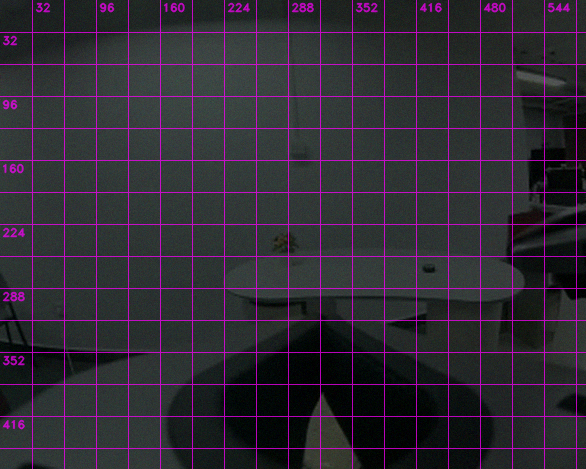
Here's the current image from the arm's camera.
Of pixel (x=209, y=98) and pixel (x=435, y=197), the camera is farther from pixel (x=435, y=197).
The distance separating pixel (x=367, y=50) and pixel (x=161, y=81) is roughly 118 cm.
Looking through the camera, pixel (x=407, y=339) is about 9 cm away.
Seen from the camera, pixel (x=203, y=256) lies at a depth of 143 cm.
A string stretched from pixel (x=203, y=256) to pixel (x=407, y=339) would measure 143 cm.
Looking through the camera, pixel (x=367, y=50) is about 130 cm away.
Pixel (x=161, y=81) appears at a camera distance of 120 cm.
